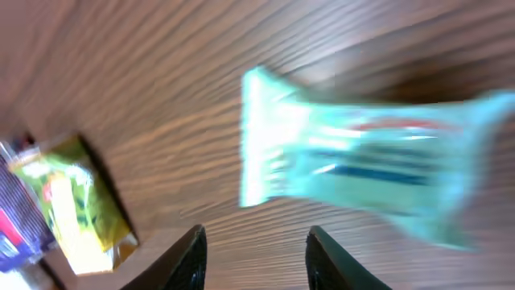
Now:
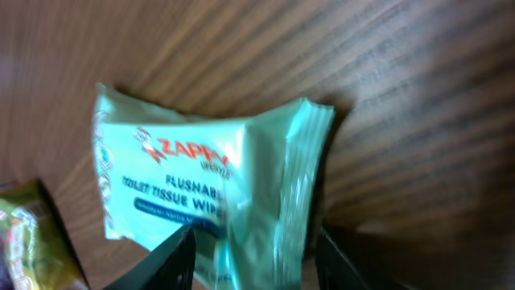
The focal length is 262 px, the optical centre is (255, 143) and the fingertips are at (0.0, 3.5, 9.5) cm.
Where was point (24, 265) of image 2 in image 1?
[80, 220]
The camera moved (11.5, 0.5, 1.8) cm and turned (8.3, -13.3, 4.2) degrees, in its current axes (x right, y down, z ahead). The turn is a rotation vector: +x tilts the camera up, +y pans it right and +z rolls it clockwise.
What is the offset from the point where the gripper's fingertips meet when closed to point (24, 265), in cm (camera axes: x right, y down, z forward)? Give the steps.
Same point in image 1: (80, 220)
Lens distortion: small
With the camera's turn undone = (80, 220) rotated by (-8.3, 13.3, -4.2) degrees = (157, 262)
Parallax in x = 157 - 24 = 133 px
Pixels from centre = 157 - 255 = -98 px
Depth = (focal length · move right - pixels from centre · move ahead) / parallax = (262 · 11.5 - (-98) · 1.8) / 133 = (3013 - (-176.4)) / 133 = 3189.4 / 133 = 24.0 cm
Right of the camera ≈ -21.4 cm
Down from the camera ≈ 11.2 cm
Offset = (right, down, depth) - fingertips = (-21.4, 11.2, 24.0) - (0.0, 3.5, 9.5) = (-21.4, 7.7, 14.5) cm
Between the fingers? no
